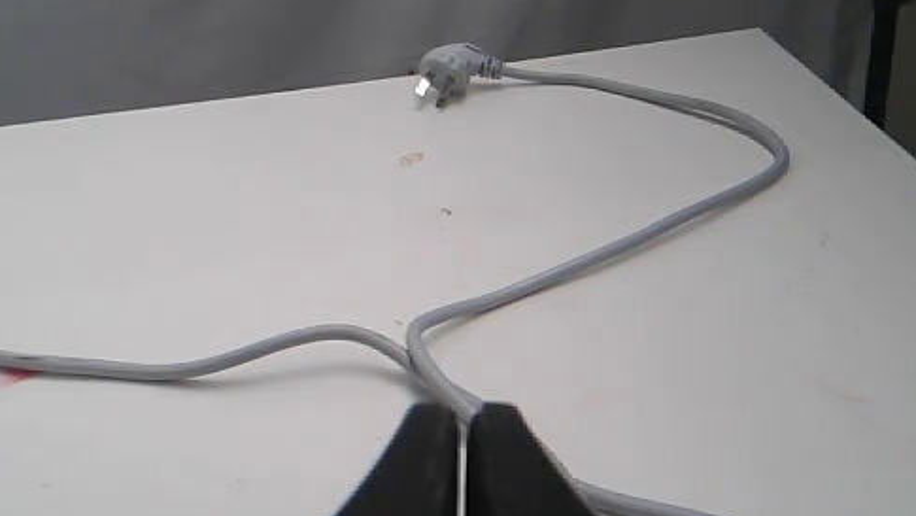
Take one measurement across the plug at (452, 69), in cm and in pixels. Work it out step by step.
Real size ≈ 5.2 cm
Edges: (417, 88), (484, 53)
Apparent size = √((484 - 417)² + (88 - 53)²) = 76 px
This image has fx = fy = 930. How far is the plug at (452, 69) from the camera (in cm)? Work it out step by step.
Depth = focal length · real size / apparent size = 930 · 5.2 / 76 = 63.6 cm
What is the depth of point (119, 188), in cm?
56.4
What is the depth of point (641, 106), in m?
0.610
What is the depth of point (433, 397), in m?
0.385
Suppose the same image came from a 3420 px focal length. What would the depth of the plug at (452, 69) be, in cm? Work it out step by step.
Depth = focal length · real size / apparent size = 3420 · 5.2 / 76 = 234.0 cm
